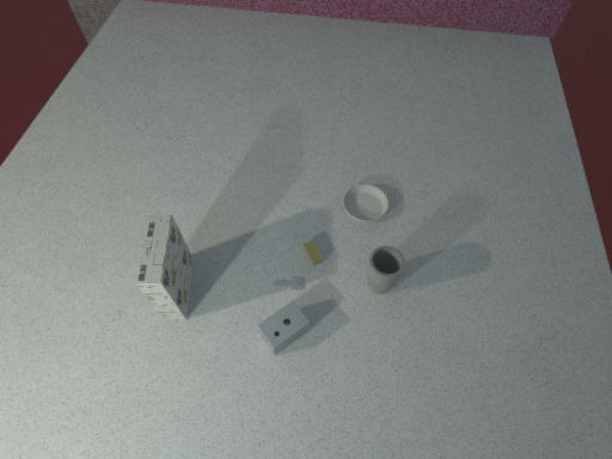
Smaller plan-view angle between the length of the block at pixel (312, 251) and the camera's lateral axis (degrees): 65
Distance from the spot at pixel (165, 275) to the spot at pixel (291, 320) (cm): 18.5
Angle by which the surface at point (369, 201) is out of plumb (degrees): 89
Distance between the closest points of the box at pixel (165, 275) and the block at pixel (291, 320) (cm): 11.4
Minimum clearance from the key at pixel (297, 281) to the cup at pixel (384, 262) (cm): 10.2
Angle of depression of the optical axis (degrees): 58
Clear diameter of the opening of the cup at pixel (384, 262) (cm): 4.3
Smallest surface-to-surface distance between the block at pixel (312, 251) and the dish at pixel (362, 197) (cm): 8.0
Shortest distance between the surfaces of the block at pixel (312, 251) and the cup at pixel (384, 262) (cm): 7.5
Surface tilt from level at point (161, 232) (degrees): 1
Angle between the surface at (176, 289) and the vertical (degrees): 0
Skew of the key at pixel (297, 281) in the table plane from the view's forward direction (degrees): 88
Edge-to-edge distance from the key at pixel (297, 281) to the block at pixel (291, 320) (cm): 3.3
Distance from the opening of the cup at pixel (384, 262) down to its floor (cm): 7.0
